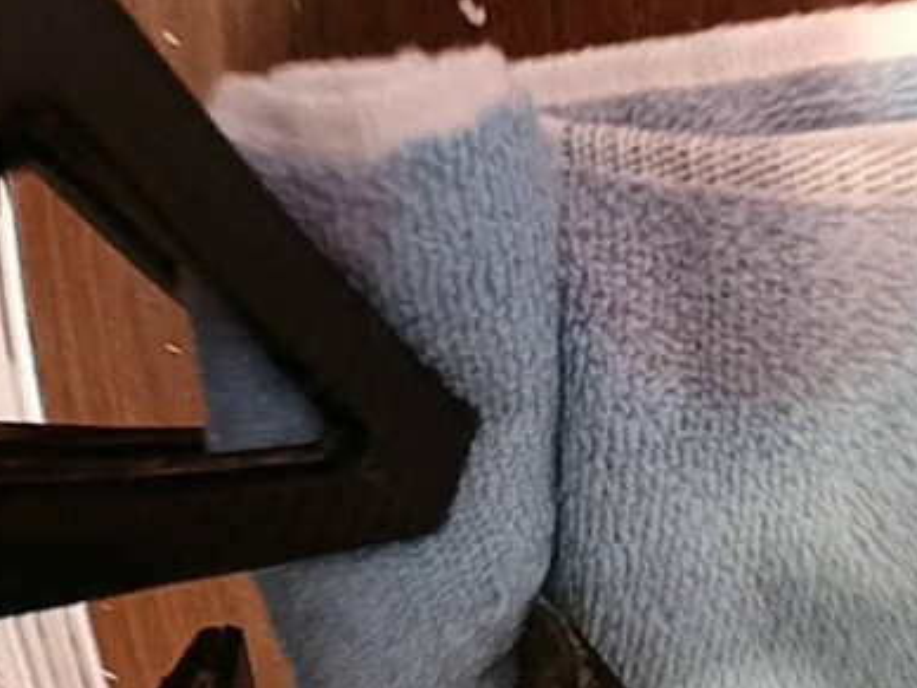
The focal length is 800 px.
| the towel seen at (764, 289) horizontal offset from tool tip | 4.2cm to the right |
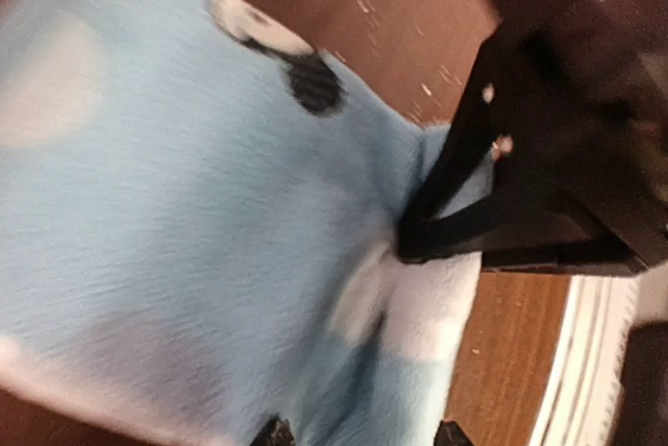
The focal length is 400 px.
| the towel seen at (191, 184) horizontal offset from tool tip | 4.9cm to the left |
